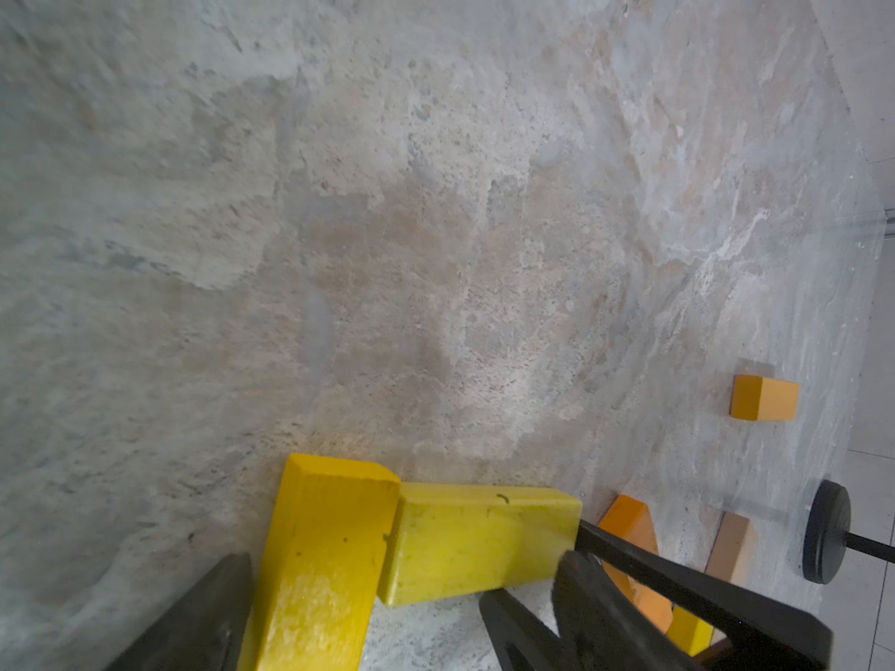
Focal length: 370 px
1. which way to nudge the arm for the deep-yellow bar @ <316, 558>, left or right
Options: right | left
left
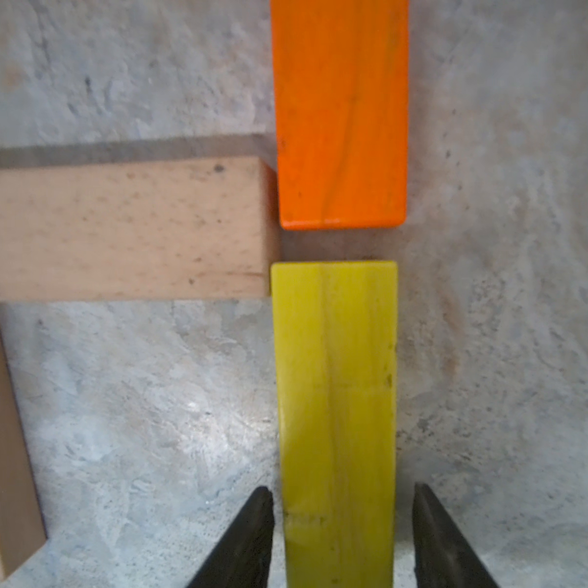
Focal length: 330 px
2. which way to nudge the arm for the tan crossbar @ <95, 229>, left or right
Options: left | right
left
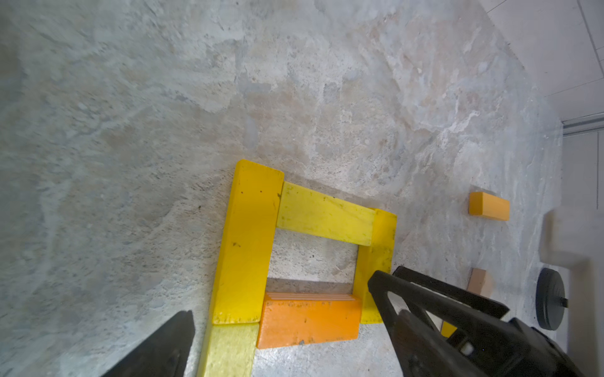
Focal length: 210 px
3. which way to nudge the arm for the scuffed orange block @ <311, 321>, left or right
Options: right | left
right
